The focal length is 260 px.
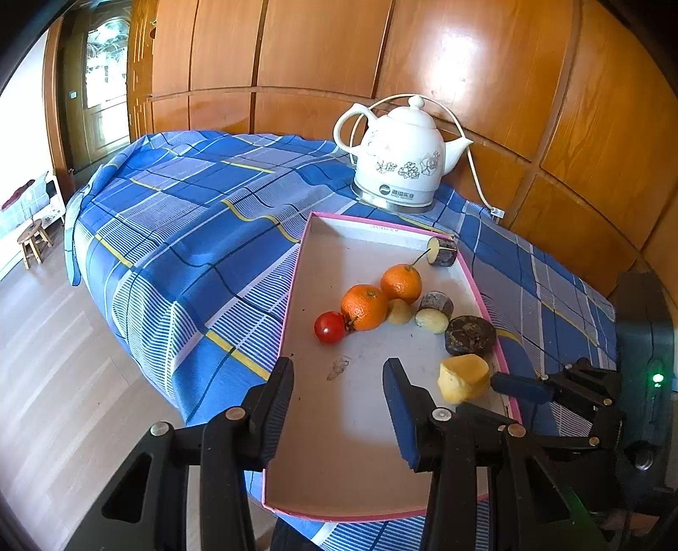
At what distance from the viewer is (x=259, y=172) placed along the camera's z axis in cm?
44.2

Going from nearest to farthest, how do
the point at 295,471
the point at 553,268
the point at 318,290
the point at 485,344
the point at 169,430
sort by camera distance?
1. the point at 169,430
2. the point at 295,471
3. the point at 485,344
4. the point at 318,290
5. the point at 553,268

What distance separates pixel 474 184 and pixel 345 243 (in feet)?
1.25

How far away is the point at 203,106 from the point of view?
66.1 cm

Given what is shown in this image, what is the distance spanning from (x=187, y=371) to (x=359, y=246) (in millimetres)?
233

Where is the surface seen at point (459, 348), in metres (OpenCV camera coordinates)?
(0.103, 0.044, 0.201)

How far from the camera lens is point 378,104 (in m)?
0.47

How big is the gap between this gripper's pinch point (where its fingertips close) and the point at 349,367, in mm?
73

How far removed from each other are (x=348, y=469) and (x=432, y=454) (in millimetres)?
109

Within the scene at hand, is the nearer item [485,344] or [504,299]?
[485,344]

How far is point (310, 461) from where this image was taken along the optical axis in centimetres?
14.5

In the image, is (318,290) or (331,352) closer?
(331,352)

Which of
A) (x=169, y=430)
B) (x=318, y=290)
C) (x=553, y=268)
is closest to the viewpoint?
(x=169, y=430)

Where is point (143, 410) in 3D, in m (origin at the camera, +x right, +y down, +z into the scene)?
(-0.583, 0.347, 0.569)

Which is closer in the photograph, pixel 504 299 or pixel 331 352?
pixel 331 352

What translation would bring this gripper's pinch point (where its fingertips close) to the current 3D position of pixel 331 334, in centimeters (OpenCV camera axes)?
(-0.4, -0.5, 6.9)

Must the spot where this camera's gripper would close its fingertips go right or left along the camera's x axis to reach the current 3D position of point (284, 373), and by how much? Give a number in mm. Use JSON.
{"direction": "left", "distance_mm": 21}

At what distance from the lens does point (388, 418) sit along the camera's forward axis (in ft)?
0.57

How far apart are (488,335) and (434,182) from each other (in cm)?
28.0

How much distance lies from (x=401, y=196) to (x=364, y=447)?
356mm

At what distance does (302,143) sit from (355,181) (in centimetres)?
28.3

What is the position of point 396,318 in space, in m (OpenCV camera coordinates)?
(0.052, 0.020, 0.224)

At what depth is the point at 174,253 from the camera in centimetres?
25.2

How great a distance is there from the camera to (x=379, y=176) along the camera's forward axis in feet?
1.22

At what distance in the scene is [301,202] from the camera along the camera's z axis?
0.35 metres

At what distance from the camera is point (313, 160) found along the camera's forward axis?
488 mm

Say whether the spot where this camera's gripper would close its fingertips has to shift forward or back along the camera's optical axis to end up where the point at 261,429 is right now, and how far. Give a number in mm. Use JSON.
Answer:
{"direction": "back", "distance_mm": 60}
